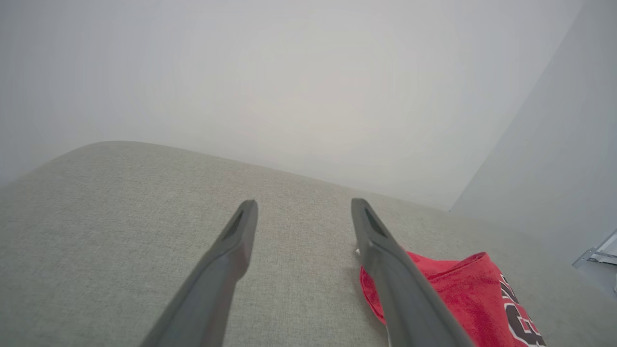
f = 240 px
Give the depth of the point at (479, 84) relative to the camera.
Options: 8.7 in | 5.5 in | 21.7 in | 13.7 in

21.7 in

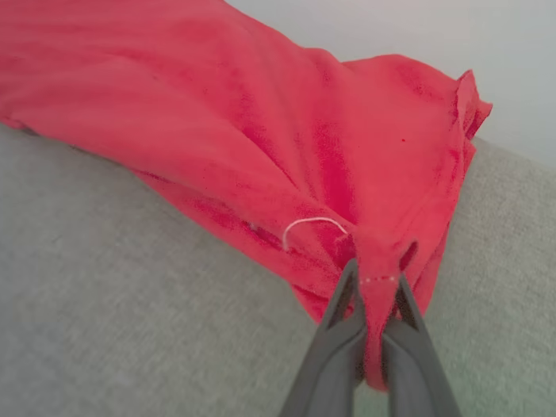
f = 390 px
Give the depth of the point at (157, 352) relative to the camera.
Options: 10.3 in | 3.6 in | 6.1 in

6.1 in

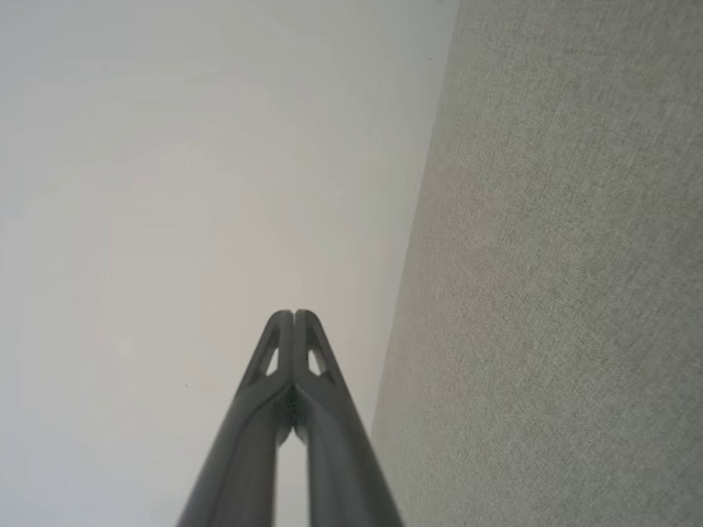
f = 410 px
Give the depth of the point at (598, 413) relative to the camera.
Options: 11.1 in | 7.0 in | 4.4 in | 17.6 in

7.0 in

